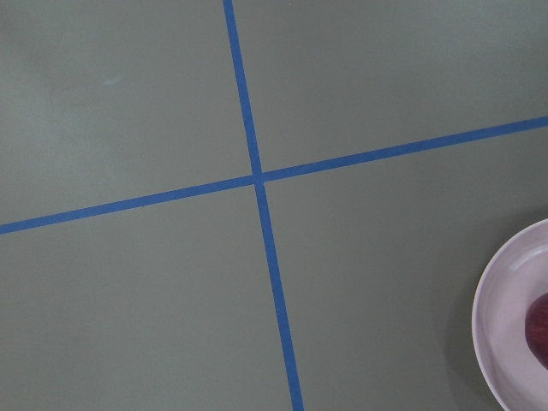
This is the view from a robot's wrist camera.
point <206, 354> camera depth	38.1 cm.
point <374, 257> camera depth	38.0 cm.
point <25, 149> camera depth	43.5 cm.
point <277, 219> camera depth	39.6 cm.
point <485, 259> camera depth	37.0 cm.
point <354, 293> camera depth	37.7 cm.
